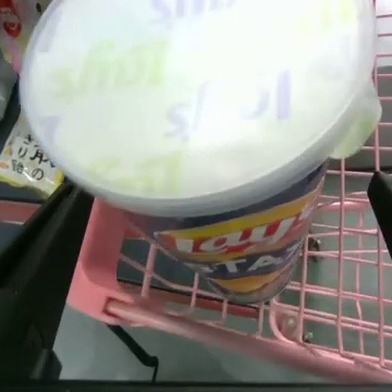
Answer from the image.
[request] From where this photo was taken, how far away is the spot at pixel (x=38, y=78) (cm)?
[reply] 7.7cm.
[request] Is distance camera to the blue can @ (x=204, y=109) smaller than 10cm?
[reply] Yep.
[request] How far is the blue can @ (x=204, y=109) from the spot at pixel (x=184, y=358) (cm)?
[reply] 88.3cm.
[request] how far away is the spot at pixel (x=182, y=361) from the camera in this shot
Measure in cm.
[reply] 85.0cm.
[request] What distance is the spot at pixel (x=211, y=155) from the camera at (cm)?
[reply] 6.3cm.
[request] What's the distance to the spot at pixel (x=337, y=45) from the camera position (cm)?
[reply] 6.8cm.
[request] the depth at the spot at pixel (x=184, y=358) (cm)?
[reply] 85.1cm.
